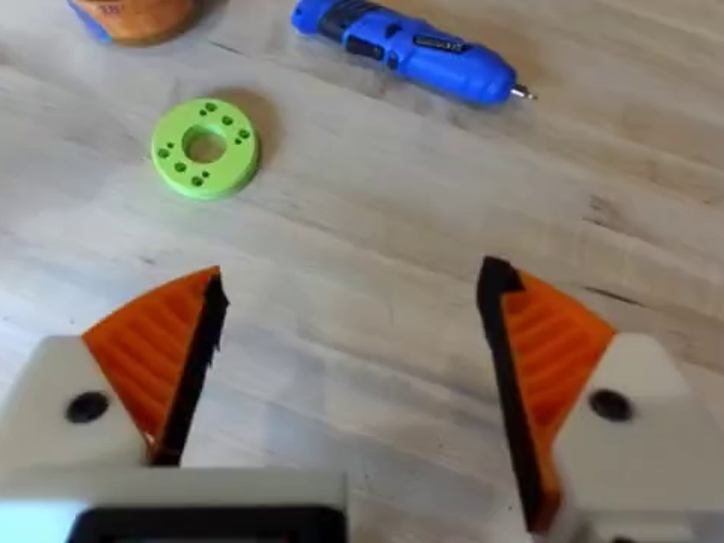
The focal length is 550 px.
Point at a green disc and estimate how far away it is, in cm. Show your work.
Position in the image: (202, 119)
Opposite edges: (153, 149), (258, 149)
Span in pixels = 258 - 153 = 105 px
True span: about 8.9 cm
Distance from the camera = focal length * true span / span in pixels = 550 * 8.9 / 105 = 46.6 cm
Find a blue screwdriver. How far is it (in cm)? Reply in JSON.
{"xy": [441, 61], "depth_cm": 47.1}
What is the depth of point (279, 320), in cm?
45.6
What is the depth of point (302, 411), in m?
0.438
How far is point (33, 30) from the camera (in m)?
0.514
